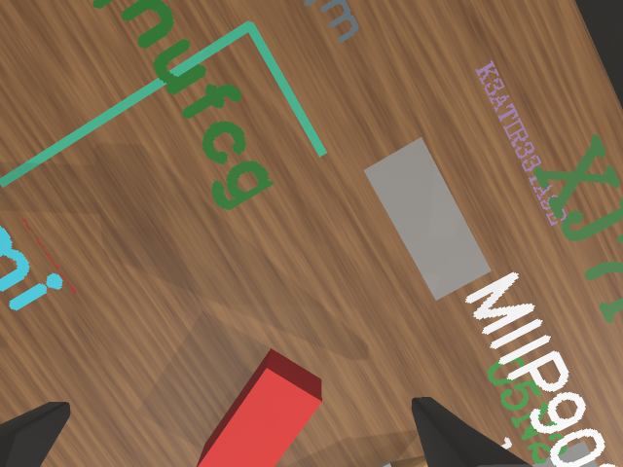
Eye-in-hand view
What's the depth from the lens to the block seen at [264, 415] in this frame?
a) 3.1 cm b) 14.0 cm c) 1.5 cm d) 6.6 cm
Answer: b
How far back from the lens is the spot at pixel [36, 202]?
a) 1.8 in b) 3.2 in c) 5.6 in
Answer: c
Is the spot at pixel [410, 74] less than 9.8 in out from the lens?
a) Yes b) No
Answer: a
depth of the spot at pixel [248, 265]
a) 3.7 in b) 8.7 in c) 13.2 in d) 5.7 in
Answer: d
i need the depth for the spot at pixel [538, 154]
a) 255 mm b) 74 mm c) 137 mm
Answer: c
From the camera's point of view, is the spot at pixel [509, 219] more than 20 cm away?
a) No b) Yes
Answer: a
